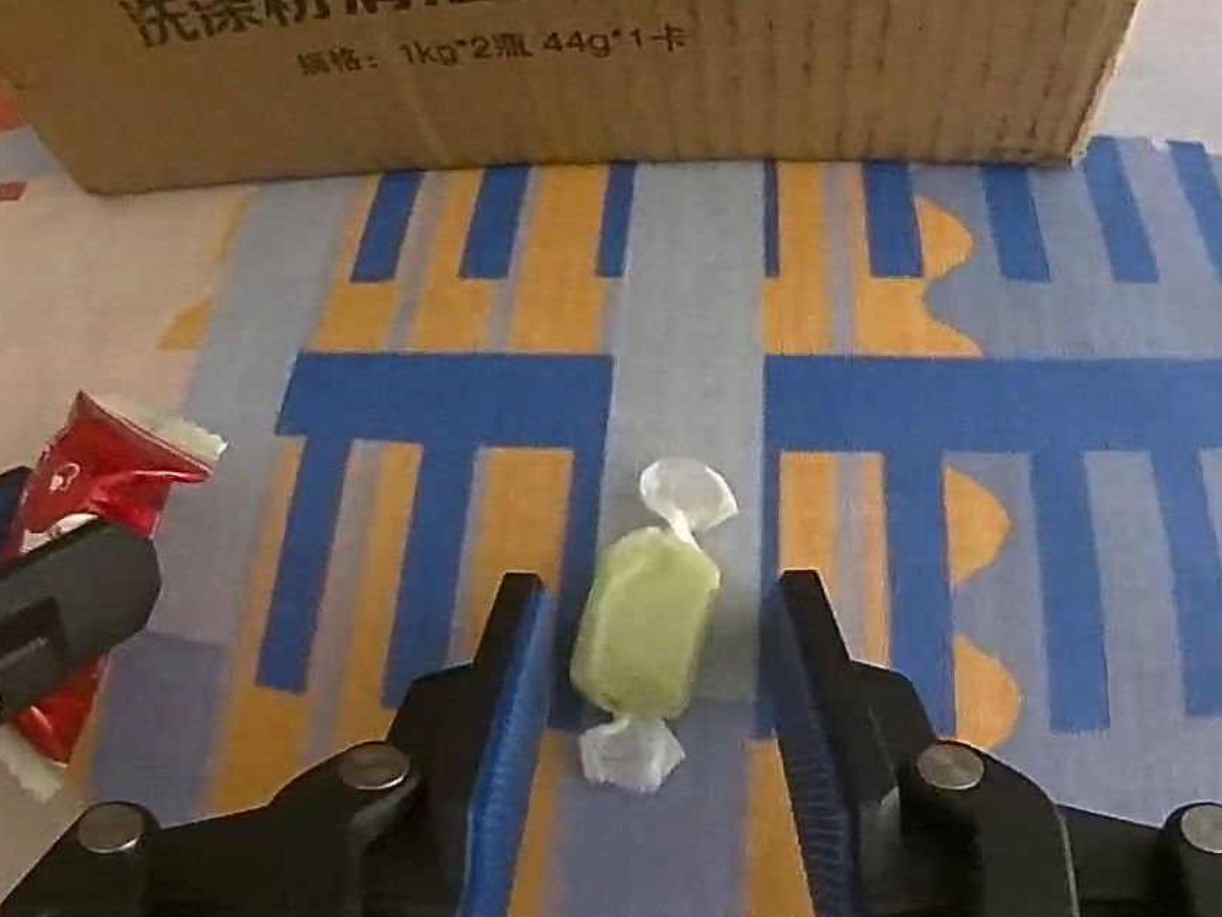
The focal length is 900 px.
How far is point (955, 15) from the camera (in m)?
0.13
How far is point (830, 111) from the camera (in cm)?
15.5
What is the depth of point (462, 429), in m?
0.15
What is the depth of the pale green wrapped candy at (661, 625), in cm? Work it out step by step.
Actual size ≈ 1.7 cm
Edges: (583, 608), (707, 636)
Apparent size = √((707 − 583)² + (636 − 608)²) = 127 px
Depth = focal length × actual size / apparent size = 900 × 1.7 / 127 = 12.0 cm
